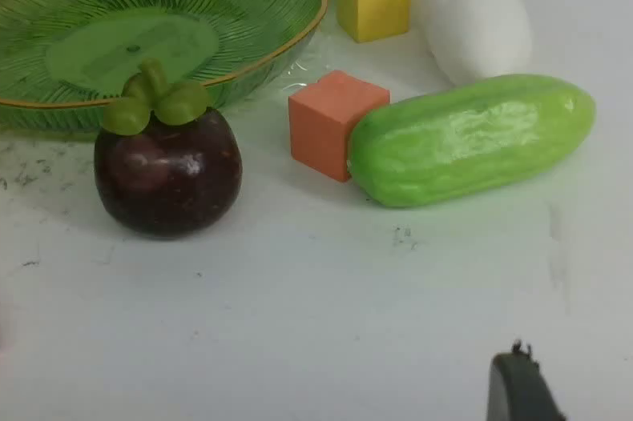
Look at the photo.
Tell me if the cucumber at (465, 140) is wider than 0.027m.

yes

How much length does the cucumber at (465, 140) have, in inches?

about 4.5in

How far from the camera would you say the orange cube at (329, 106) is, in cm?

about 33.5cm

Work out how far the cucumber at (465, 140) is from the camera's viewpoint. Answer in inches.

about 12.3in

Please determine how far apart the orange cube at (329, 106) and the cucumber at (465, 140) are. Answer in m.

about 0.065m

